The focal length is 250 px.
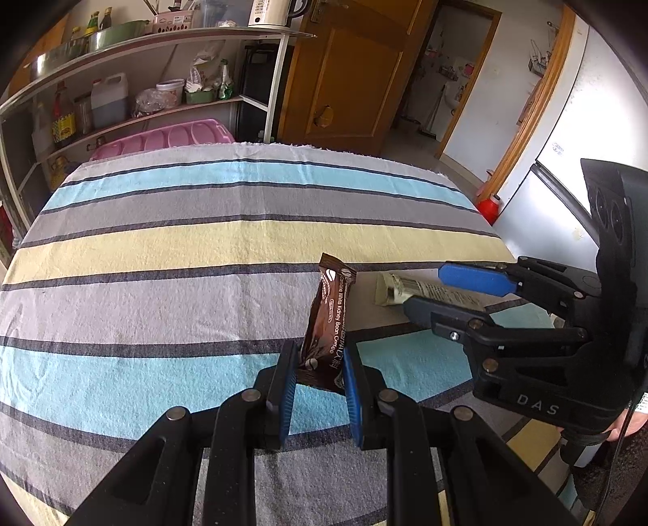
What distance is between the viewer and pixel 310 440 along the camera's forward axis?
100 millimetres

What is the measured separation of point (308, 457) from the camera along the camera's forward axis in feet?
0.311

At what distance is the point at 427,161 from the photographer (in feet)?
6.456

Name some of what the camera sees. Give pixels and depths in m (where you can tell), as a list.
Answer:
- brown coffee wrapper (328, 320): 0.126 m
- green wrapper (409, 289): 0.154 m
- fridge (567, 215)
- striped tablecloth (203, 251): 0.153 m

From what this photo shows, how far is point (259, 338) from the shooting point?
12.7cm

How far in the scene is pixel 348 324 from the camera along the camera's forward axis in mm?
145

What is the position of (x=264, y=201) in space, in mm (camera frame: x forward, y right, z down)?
(198, -48, -69)

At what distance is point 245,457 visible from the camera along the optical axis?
5.2cm

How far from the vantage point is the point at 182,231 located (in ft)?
0.523

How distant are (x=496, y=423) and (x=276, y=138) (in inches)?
47.53

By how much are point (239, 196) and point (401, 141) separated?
257.7 cm

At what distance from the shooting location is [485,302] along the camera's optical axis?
0.186 m

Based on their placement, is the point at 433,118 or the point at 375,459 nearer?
the point at 375,459

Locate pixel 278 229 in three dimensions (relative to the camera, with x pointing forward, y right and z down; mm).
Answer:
(180, -32, -40)

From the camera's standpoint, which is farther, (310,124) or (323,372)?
(310,124)

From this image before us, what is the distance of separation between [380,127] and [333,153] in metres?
1.326

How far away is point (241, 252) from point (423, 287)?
4.93 inches

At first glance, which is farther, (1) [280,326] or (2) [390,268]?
(2) [390,268]
